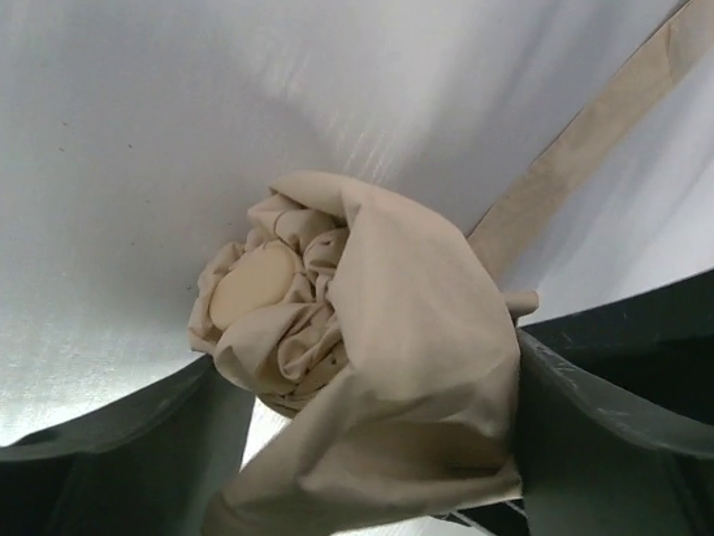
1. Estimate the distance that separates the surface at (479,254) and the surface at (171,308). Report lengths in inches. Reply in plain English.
Somewhere around 4 in.
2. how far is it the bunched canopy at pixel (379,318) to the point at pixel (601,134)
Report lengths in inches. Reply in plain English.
~6 in
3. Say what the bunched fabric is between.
The two dark gripper fingers.
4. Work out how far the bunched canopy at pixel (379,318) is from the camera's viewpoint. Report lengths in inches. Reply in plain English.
Somewhere near 4 in.
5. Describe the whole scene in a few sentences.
A bundle of tan fabric, gathered in folds around a smooth round cap, sits between two dark gripper fingers. Behind it is a shiny, pale grey surface with a few small dark specks. A flat tan strip runs toward the upper right corner, and a black object is at the right.
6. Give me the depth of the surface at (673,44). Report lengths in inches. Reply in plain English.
It's about 7 in away.
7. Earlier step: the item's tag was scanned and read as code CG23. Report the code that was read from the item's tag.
The code read from the tag was CG23.
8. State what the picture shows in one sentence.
A close-up of folded tan fabric gathered around a round cap, between dark gripper fingers and over a shiny grey surface.
